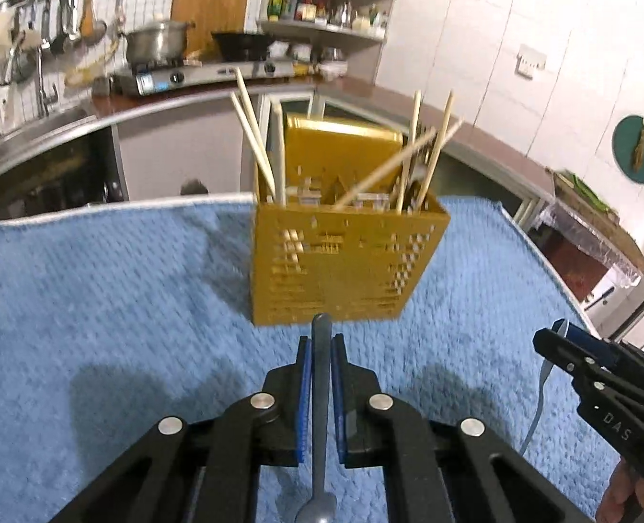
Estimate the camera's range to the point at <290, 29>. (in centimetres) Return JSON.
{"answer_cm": 136.8}
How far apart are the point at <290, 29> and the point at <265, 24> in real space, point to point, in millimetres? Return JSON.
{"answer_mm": 163}
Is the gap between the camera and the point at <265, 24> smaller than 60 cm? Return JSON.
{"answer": false}
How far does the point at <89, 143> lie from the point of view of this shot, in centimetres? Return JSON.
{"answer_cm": 69.4}
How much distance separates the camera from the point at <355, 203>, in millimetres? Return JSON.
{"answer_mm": 282}
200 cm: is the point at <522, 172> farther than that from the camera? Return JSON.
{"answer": false}
